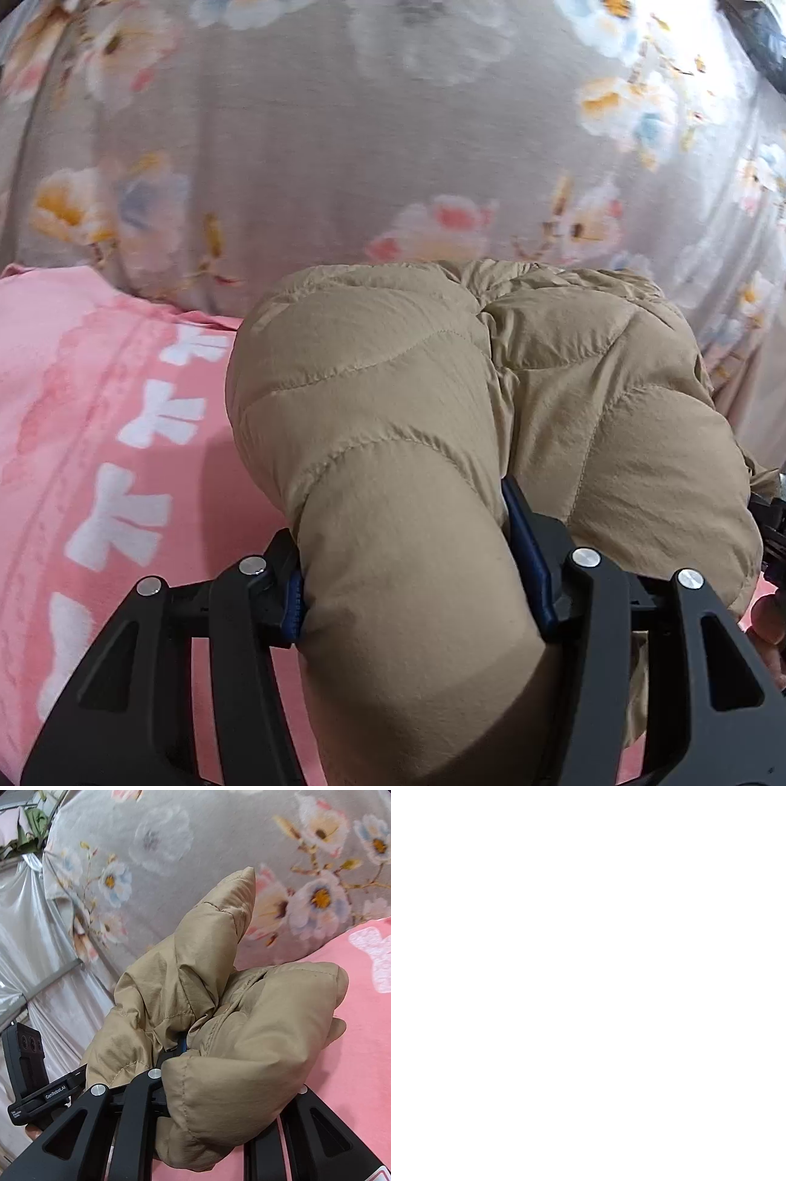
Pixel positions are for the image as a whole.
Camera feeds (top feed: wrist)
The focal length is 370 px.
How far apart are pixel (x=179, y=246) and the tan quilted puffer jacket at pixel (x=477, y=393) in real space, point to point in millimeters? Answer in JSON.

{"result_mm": 514}

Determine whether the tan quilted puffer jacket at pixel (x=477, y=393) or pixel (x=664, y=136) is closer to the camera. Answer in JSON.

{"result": "tan quilted puffer jacket at pixel (x=477, y=393)"}

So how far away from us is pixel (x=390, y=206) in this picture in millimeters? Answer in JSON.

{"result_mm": 448}

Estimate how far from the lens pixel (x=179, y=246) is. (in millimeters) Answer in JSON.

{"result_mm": 448}

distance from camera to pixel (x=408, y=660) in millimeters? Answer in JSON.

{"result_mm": 62}

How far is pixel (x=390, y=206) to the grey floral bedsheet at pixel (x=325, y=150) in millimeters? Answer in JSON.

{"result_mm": 116}

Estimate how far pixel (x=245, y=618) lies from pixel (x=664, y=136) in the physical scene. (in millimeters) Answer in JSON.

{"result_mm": 854}

